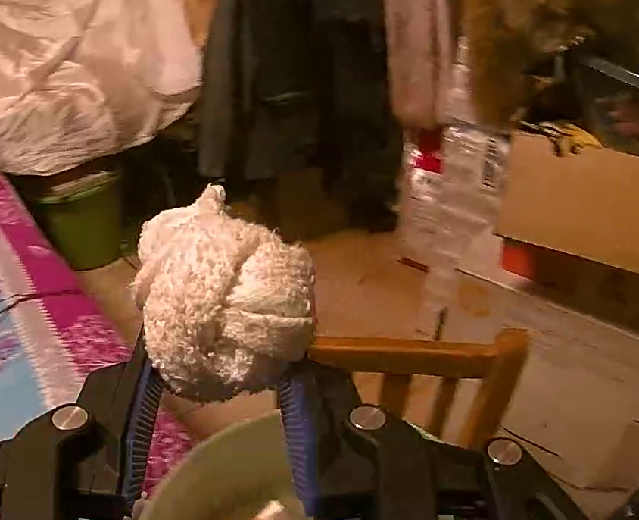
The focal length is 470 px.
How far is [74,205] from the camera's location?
4.300 ft

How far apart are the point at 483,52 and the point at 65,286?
819 millimetres

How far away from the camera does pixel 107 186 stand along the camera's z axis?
136.3 cm

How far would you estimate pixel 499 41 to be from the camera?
0.54 m

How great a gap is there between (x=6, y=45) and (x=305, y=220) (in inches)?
48.83

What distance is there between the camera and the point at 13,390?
1.245ft

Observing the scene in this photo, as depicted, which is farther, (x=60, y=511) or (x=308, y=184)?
(x=308, y=184)

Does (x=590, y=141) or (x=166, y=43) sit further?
(x=166, y=43)

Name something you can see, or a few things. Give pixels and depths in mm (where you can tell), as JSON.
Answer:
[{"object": "chair", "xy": [296, 57], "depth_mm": 1123}, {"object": "cardboard box", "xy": [630, 217]}]

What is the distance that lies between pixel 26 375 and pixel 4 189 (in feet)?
2.38

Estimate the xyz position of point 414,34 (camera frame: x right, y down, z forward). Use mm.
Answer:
(271, -569, 1098)

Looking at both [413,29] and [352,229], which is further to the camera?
[352,229]

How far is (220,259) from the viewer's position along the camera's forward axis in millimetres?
98

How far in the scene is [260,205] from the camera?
5.172ft

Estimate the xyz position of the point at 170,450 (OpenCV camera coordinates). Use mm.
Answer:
(-123, 171, 373)

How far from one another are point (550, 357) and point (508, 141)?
1.407ft

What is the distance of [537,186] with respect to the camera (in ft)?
1.75

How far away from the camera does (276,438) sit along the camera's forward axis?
0.36 metres
